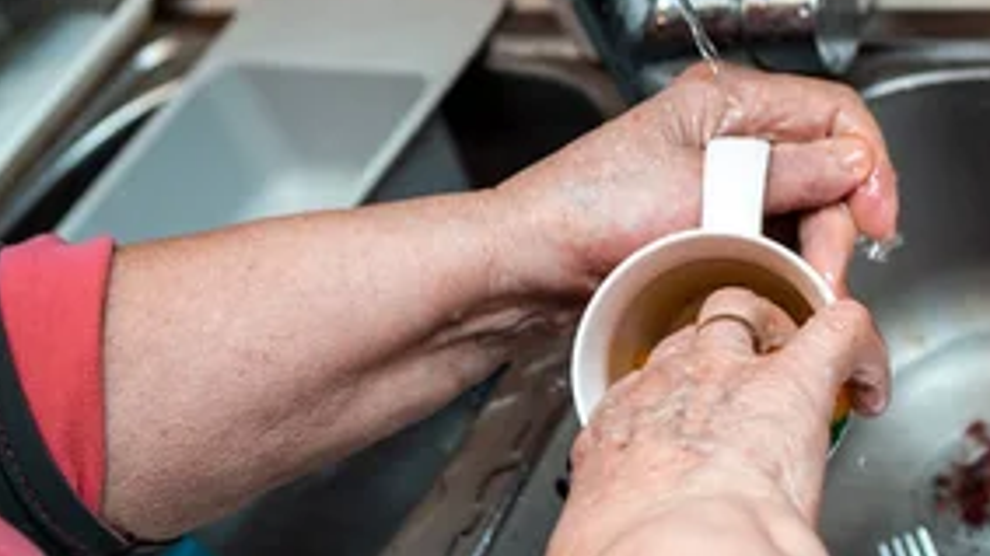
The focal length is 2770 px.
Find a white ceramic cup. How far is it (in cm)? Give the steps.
Pixel: (694, 274)
Opposite edges: (575, 379), (767, 187)
Size in the image = sqrt((767 - 575)^2 + (379 - 187)^2) = 272 px
Real size ≈ 8.5 cm
Depth = focal length * real size / size in the image = 2770 * 8.5 / 272 = 86.6 cm
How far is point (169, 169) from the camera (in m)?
1.19
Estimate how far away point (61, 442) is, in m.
0.90
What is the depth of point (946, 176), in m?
1.10
